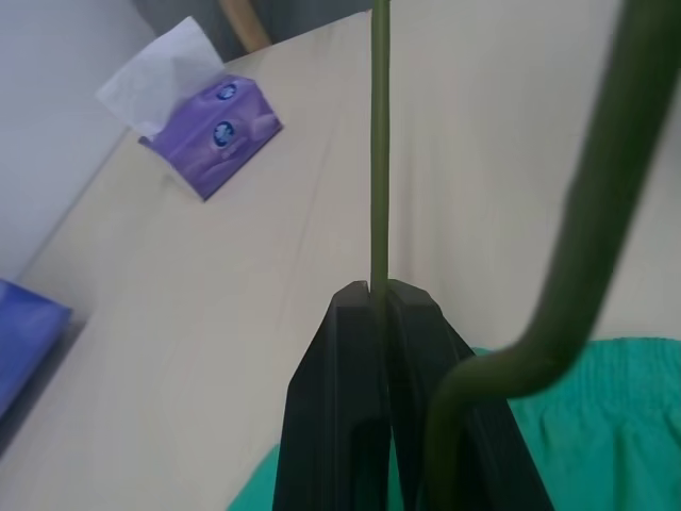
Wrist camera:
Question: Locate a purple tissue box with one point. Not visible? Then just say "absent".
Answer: (210, 133)

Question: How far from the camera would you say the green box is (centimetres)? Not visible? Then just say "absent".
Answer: absent

